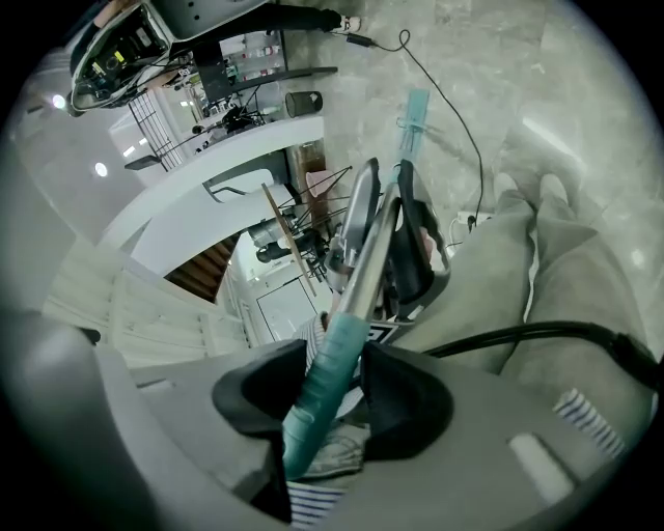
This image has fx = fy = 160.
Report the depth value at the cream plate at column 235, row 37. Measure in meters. This photo doesn't show any cream plate.
Locate a teal grip with one point. column 337, row 353
